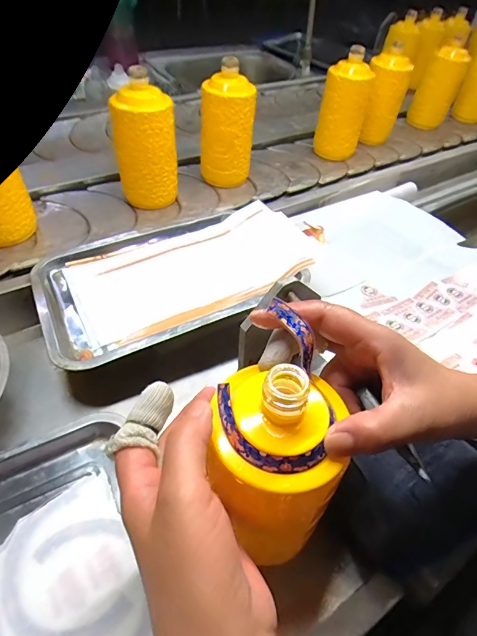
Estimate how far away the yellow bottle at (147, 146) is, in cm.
59.2
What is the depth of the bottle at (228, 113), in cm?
64.4
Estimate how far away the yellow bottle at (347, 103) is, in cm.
75.3
